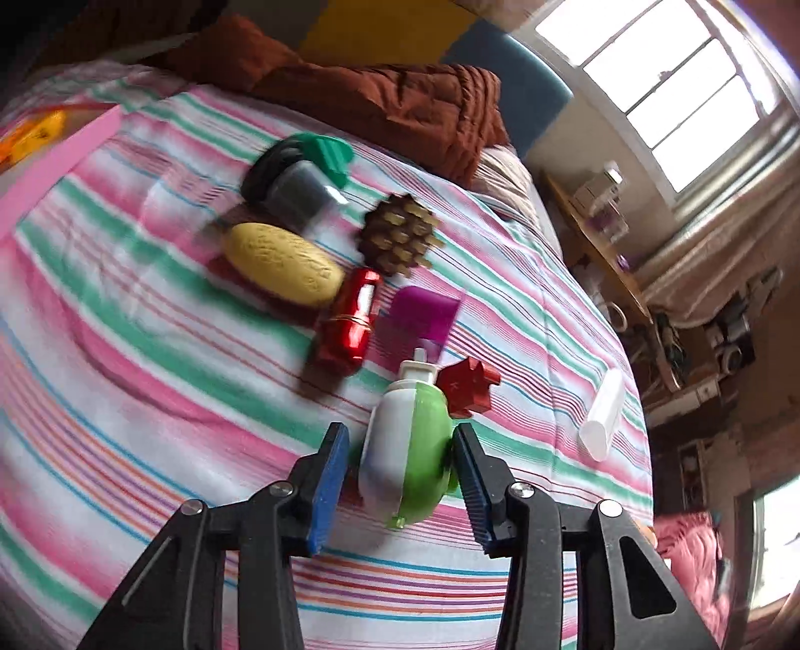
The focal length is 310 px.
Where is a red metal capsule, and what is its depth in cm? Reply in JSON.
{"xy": [343, 337], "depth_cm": 16.1}
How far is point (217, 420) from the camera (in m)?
0.124
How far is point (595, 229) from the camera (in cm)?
89.4
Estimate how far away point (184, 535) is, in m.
0.053
